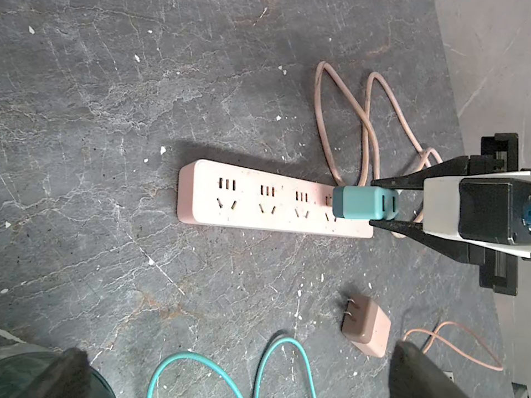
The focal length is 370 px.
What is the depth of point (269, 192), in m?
0.312
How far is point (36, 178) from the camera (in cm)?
22.8
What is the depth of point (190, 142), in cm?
30.4
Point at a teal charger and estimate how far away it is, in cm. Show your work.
Location: (360, 203)
Opposite edges: (333, 203), (397, 203)
Span in the image = 397 - 333 = 64 px
Physical span: about 5.4 cm
Depth = focal length * physical span / span in the image = 370 * 5.4 / 64 = 31.2 cm
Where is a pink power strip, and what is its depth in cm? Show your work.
Location: (227, 196)
Opposite edges: (273, 230), (278, 175)
Span in the image = sqrt((278 - 273)^2 + (230 - 175)^2) = 55 px
Physical span: about 4.4 cm
Depth = focal length * physical span / span in the image = 370 * 4.4 / 55 = 29.6 cm
